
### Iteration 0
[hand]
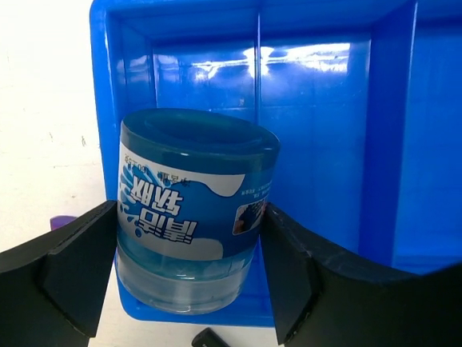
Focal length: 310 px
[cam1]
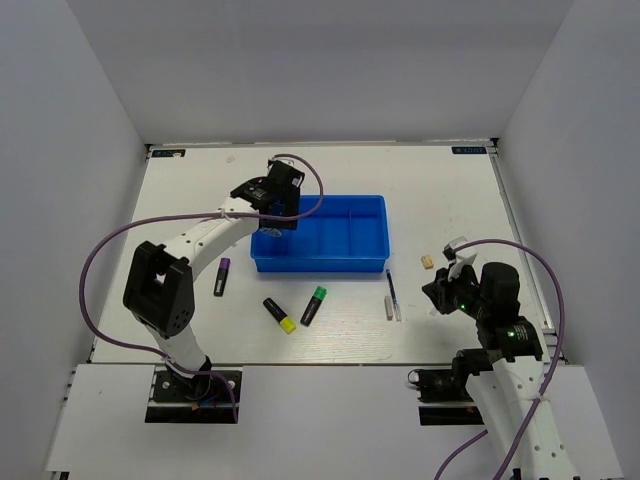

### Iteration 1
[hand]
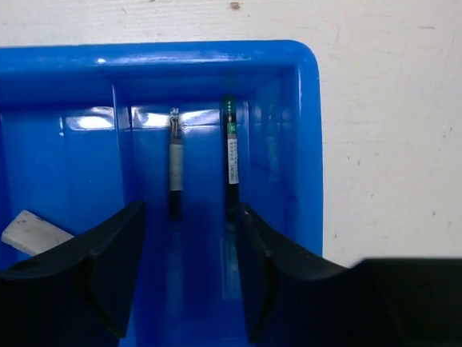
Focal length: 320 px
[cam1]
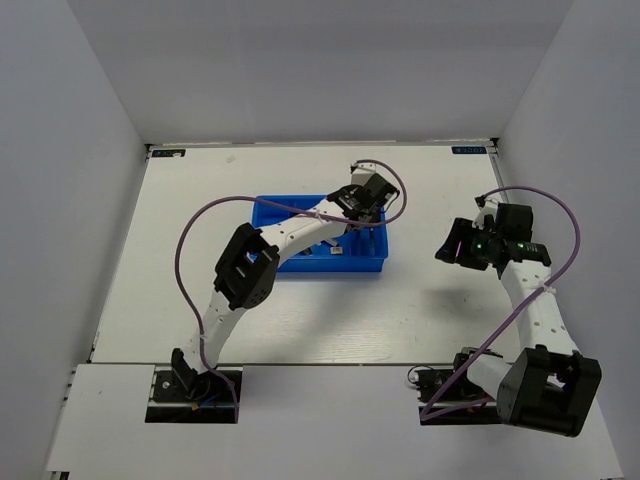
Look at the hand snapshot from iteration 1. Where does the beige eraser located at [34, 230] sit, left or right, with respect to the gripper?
Left
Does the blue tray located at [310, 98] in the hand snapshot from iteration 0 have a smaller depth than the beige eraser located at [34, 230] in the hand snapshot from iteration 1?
No
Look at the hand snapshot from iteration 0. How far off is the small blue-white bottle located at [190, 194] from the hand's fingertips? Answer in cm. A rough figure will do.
About 4cm
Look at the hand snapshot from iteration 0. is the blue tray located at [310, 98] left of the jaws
No
